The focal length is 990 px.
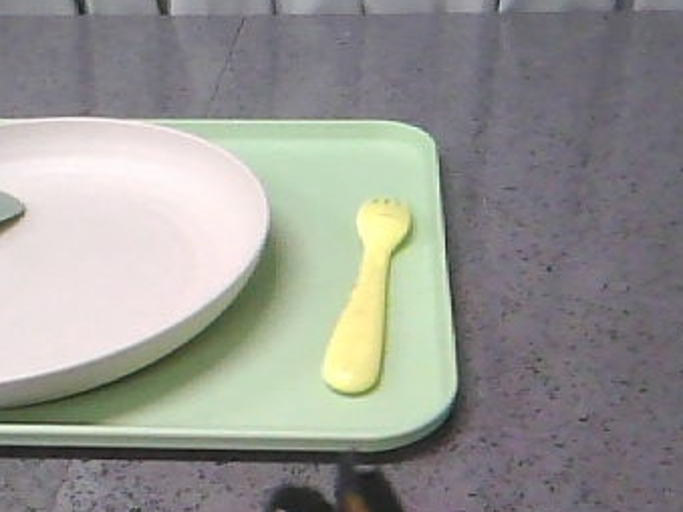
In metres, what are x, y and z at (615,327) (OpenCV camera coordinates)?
(0.113, 0.030, 0.414)

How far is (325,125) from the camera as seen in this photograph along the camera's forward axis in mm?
564

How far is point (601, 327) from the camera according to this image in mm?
414

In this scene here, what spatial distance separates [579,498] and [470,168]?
0.805 feet

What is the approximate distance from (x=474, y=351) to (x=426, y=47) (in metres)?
0.349

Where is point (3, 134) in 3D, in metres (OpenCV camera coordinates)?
(-0.177, -0.064, 0.518)

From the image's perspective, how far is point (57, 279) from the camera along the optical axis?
44.4cm

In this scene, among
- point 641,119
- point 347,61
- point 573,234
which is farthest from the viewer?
point 347,61

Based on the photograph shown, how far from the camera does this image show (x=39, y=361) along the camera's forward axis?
0.394 metres

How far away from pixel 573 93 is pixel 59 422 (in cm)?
39.3

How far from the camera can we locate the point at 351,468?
1.125ft

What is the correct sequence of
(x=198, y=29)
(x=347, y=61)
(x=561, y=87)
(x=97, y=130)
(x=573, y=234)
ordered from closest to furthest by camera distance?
(x=573, y=234)
(x=97, y=130)
(x=561, y=87)
(x=347, y=61)
(x=198, y=29)

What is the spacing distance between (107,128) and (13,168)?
53 mm

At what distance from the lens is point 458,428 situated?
14.29 inches

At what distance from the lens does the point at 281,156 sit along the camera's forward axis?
1.813 ft

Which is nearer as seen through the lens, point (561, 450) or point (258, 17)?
point (561, 450)

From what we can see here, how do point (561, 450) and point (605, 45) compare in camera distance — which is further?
point (605, 45)

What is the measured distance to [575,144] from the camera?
562 mm

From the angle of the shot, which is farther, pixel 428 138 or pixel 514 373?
pixel 428 138

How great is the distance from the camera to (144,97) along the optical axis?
637mm

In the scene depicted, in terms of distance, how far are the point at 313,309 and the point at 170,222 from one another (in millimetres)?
101

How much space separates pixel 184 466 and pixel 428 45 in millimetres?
433

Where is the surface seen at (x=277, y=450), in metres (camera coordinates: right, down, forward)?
(-0.023, 0.070, 0.355)
